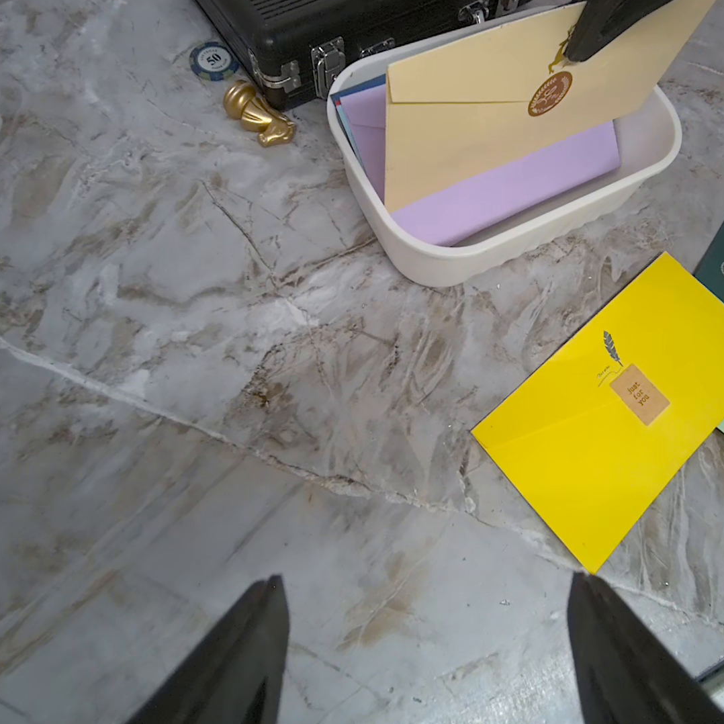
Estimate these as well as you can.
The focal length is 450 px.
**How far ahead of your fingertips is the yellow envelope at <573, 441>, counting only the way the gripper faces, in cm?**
Approx. 18.3 centimeters

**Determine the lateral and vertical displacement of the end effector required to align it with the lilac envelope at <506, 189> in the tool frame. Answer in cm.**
Right: 6.0 centimeters, up: 3.1 centimeters

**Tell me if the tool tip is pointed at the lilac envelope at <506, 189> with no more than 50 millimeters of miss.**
No

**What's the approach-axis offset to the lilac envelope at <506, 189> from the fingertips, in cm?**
Approx. 29.7 centimeters

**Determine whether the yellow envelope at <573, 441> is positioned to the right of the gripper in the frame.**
Yes

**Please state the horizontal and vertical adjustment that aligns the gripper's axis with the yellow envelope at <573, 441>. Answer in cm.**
Right: 9.8 centimeters, down: 10.5 centimeters

